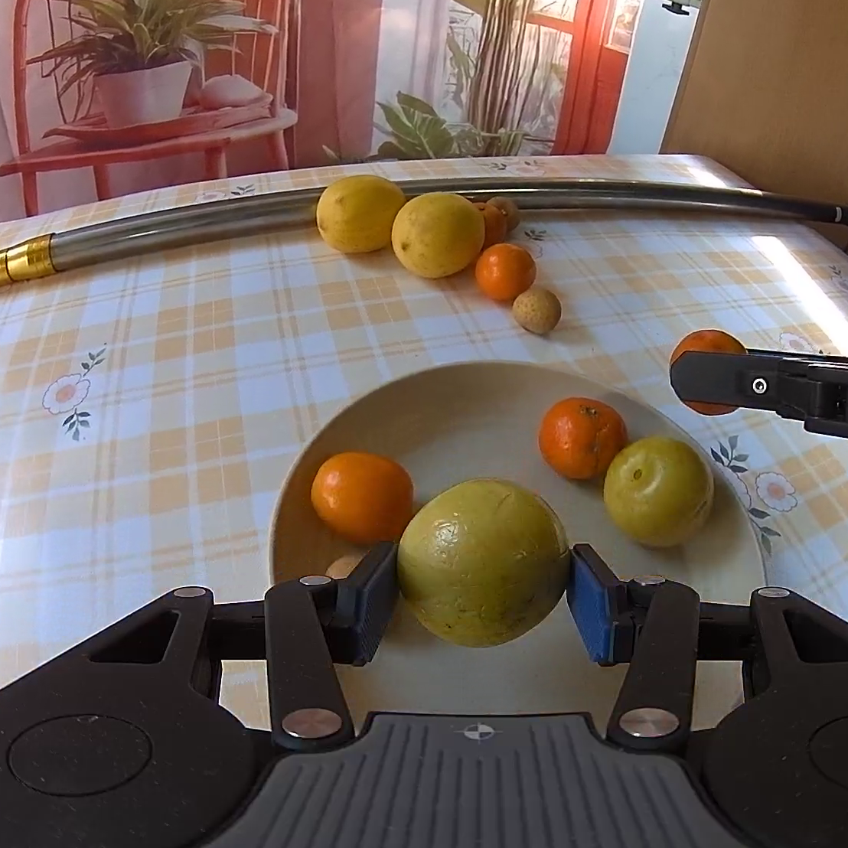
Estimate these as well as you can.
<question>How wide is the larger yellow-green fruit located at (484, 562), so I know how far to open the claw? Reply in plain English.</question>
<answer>Around 0.041 metres across.</answer>
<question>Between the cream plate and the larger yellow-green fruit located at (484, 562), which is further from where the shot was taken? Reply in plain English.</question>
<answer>The cream plate is further away.</answer>
